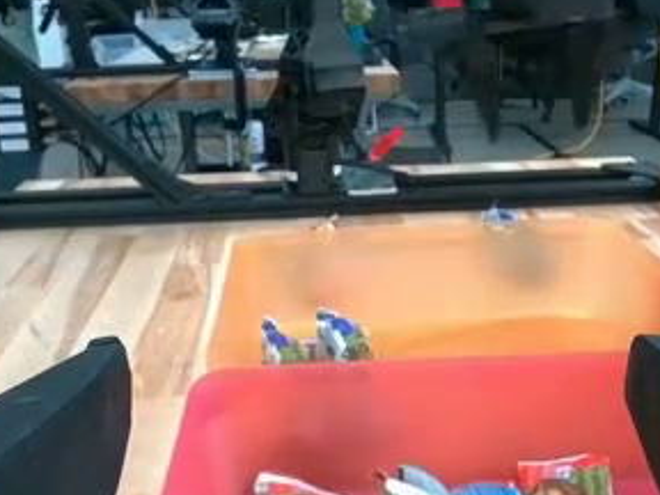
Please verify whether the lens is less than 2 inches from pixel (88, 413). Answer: no
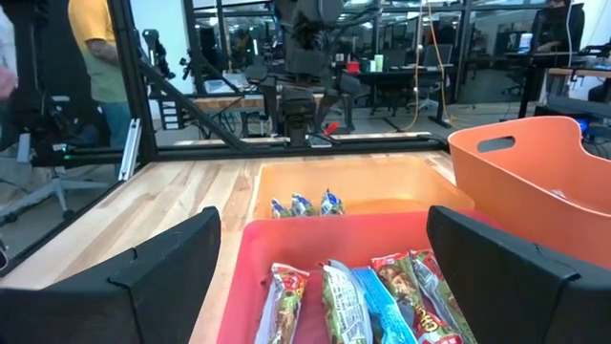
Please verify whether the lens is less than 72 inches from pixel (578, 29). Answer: no
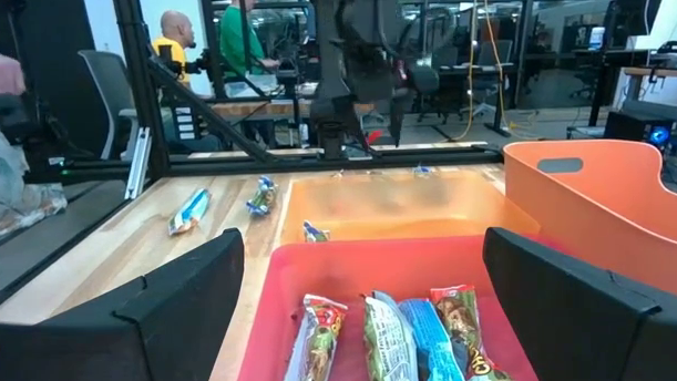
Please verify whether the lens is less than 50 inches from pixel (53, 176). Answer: yes
